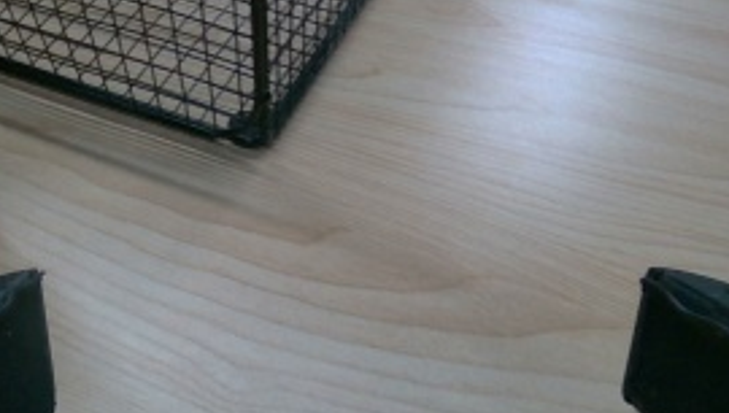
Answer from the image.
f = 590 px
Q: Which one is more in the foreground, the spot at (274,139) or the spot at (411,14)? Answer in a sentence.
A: When the spot at (274,139) and the spot at (411,14) are compared by distance to the camera, the closer is the spot at (274,139).
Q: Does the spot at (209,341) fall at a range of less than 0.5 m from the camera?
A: yes
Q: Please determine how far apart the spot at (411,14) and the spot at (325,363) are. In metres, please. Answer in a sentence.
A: Between the spot at (411,14) and the spot at (325,363), the distance is 0.203 m.
